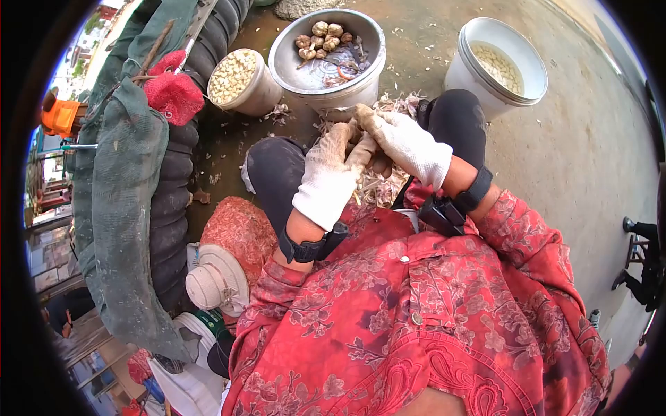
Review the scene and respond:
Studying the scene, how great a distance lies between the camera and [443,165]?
218 mm

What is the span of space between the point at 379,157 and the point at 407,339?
8.73 inches

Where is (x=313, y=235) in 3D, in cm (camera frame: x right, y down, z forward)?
(-4.5, 3.0, 26.4)

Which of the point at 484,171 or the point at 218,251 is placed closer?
the point at 484,171

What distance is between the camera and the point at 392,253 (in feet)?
0.815

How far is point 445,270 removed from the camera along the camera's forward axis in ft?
0.661

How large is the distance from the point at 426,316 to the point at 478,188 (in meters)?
0.153

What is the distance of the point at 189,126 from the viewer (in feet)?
1.980

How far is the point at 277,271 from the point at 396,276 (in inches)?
6.34

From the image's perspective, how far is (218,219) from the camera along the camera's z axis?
0.731 metres

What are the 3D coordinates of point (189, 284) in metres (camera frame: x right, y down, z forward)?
(-0.563, 0.257, 0.563)

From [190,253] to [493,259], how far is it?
128.2cm

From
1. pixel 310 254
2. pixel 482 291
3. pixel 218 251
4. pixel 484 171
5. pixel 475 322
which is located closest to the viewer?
pixel 475 322

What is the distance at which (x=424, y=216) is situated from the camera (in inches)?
10.64

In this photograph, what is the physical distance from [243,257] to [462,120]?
0.770 m

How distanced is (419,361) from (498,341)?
76 mm

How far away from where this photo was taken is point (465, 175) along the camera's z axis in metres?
0.217

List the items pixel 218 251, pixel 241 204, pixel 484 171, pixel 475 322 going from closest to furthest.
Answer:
1. pixel 475 322
2. pixel 484 171
3. pixel 218 251
4. pixel 241 204

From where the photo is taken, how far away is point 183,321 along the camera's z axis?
0.652 m

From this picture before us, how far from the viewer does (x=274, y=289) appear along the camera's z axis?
274 mm

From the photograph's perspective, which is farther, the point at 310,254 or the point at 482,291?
the point at 310,254

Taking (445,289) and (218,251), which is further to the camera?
(218,251)

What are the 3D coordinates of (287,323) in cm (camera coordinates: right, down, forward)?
(-6.7, 12.3, 20.3)
